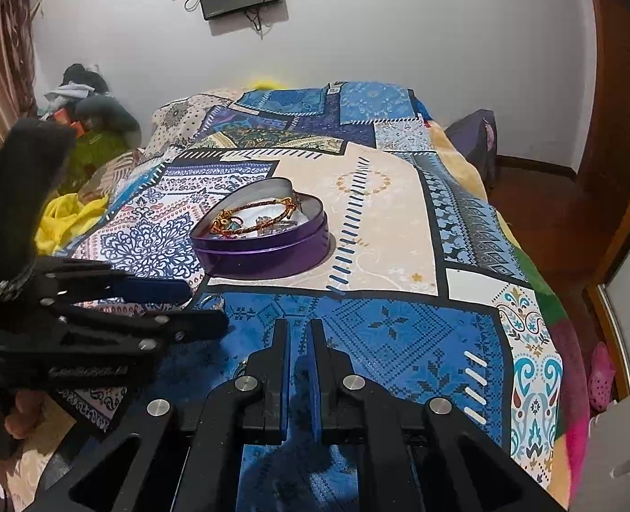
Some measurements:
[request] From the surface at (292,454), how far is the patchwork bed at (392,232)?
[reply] 16.4 centimeters
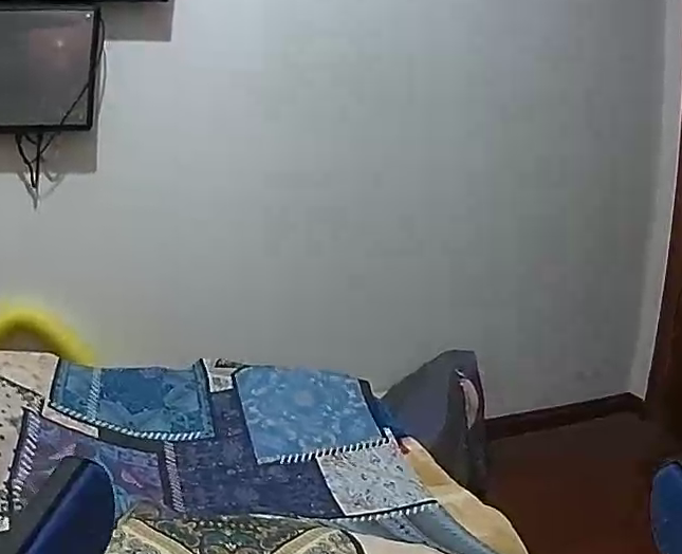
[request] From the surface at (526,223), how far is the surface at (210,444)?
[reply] 137.4 centimeters
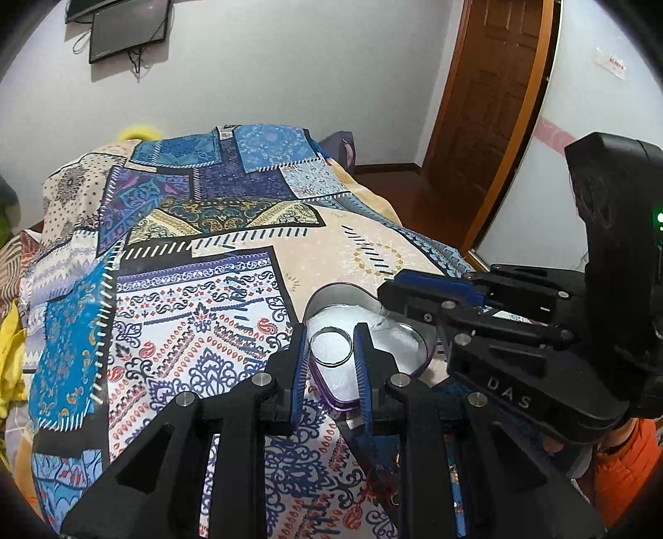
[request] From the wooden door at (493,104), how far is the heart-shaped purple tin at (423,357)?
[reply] 187.7 centimeters
